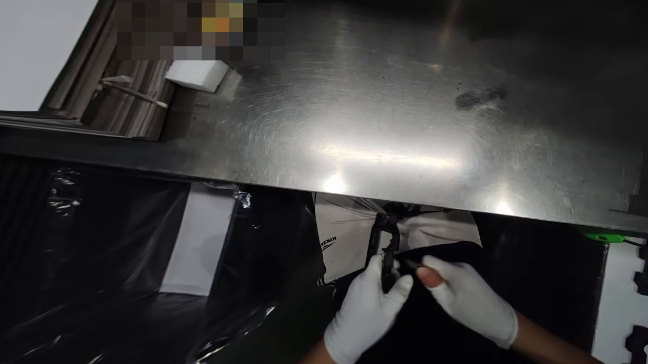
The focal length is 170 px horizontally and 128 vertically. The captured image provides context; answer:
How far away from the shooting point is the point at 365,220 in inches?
15.67

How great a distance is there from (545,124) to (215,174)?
49.5cm

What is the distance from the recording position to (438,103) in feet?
0.70

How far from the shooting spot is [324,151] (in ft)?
0.89

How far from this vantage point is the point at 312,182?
276mm

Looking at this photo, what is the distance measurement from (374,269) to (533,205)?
0.27m

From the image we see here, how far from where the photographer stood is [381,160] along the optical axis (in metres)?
0.24

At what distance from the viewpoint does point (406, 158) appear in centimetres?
22.6

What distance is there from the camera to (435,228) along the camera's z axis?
344 millimetres

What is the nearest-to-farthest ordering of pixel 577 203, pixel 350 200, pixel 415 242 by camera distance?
1. pixel 577 203
2. pixel 415 242
3. pixel 350 200

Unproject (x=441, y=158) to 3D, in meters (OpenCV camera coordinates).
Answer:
(0.158, -0.044, 0.207)

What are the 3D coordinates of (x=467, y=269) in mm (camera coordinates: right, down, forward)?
(185, 162, 188)

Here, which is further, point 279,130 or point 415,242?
point 415,242

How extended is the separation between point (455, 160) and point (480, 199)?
85 millimetres

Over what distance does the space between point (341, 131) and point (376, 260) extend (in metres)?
0.27

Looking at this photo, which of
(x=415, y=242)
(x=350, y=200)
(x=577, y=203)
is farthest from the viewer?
(x=350, y=200)

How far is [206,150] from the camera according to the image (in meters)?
0.33

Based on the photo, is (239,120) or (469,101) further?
(239,120)

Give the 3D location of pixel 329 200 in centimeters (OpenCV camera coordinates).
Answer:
(1.4, 6.0, 45.2)

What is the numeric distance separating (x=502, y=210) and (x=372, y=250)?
0.932ft

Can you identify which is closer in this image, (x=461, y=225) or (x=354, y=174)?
(x=354, y=174)

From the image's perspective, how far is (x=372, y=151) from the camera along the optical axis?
245 millimetres

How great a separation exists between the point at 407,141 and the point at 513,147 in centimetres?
16.0
